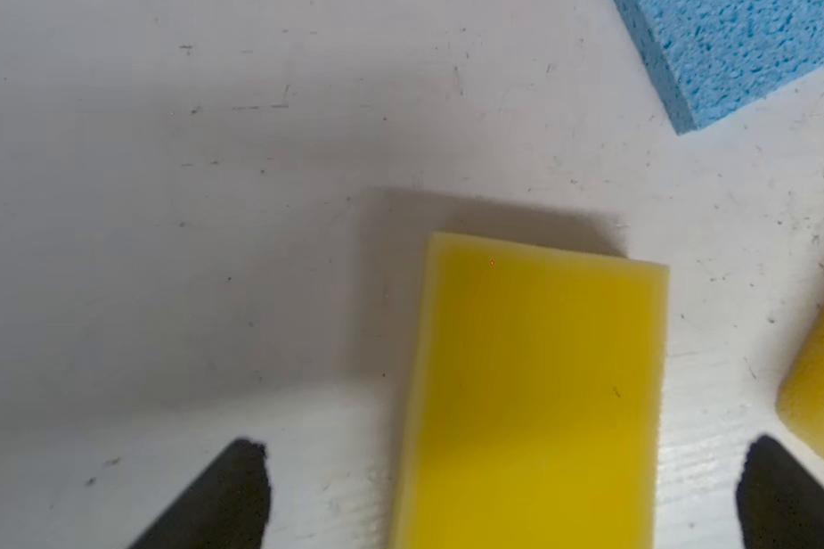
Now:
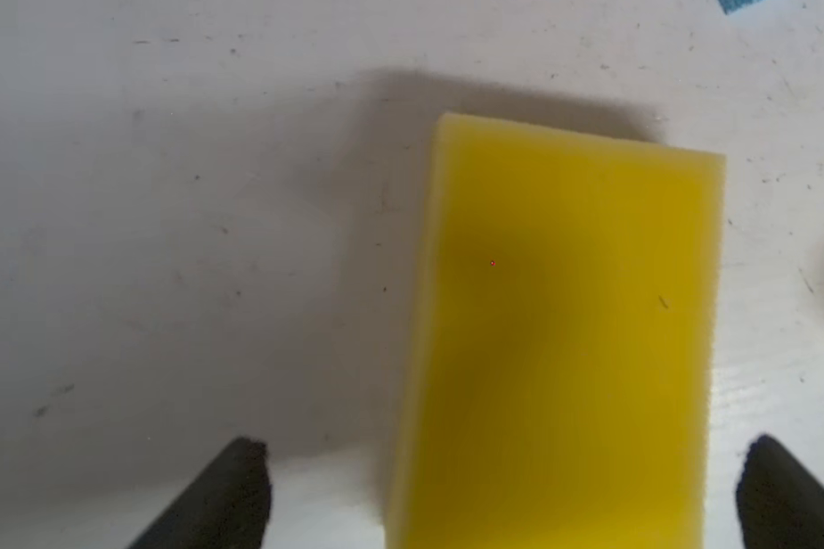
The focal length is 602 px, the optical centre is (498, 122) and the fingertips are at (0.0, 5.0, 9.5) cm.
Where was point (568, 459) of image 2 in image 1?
[537, 530]
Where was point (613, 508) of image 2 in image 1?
out of view
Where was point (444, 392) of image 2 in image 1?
[432, 469]
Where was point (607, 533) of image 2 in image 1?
out of view
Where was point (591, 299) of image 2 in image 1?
[556, 389]
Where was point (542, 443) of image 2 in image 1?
[515, 515]
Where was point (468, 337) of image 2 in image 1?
[453, 422]
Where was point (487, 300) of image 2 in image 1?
[469, 390]
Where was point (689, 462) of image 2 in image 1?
[641, 535]
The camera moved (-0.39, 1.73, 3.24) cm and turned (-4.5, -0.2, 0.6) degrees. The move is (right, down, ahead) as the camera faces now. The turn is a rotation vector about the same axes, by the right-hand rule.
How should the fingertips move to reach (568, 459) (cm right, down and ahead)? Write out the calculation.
Match in image 1: (537, 530)
Lens distortion: small
With the camera's turn undone = (537, 530) rotated by (4.5, 0.2, -0.6) degrees = (541, 464)
Disparity in x = 541 − 568 = -27 px
Pixels from centre = 541 − 498 = 43 px
Depth = (focal length × move right − pixels from centre × move ahead) ÷ disparity = (602 × (-0.39) − 43 × 3.24) ÷ (-27) = (-234.78 − 139.32) ÷ (-27) = -374.1 ÷ (-27) = 13.9 cm
Right of the camera ≈ 1.6 cm
Down from the camera ≈ 7.3 cm
From the fingertips = (right, down, depth) − fingertips = (1.6, 7.3, 13.9) − (0.0, 5.0, 9.5) = (1.6, 2.3, 4.4) cm
Is that point where the fingertips would close? no
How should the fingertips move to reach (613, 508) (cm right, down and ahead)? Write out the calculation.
Match in image 1: out of view, so can't triangulate
Depth ≈ 13.3 cm
Right of the camera ≈ 2.5 cm
Down from the camera ≈ 8.0 cm
From the fingertips = (right, down, depth) − fingertips = (2.5, 8.0, 13.3) − (0.0, 5.0, 9.5) = (2.5, 3.0, 3.8) cm
Is that point where the fingertips would close? no
